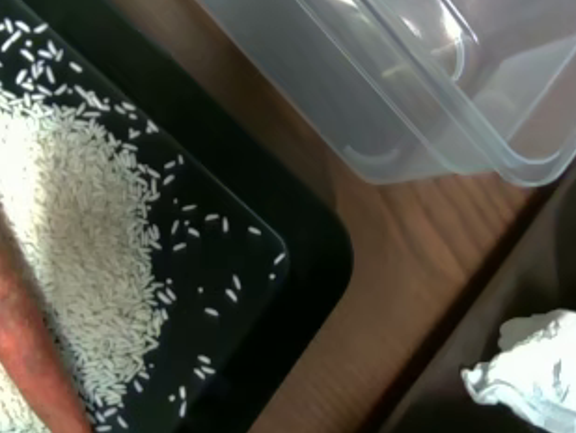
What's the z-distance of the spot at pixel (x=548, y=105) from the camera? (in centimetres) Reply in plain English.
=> Looking through the camera, the spot at pixel (x=548, y=105) is about 26.8cm away.
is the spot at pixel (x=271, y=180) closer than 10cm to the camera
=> No
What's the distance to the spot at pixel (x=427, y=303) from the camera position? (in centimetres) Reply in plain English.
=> Judging by eye, the spot at pixel (x=427, y=303) is 32.6cm from the camera.
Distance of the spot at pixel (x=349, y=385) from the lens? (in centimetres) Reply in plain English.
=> The camera depth at the spot at pixel (x=349, y=385) is 30.1cm.
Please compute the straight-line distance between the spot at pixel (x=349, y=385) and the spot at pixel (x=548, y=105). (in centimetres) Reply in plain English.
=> From the spot at pixel (x=349, y=385) to the spot at pixel (x=548, y=105) it is 15.3cm.
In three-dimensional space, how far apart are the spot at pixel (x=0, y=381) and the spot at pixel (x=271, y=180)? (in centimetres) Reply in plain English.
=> Taking depth into account, the spot at pixel (x=0, y=381) and the spot at pixel (x=271, y=180) are 13.8cm apart.
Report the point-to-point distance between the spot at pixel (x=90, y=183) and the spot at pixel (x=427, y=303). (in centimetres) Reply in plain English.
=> The distance from the spot at pixel (x=90, y=183) to the spot at pixel (x=427, y=303) is 18.3cm.
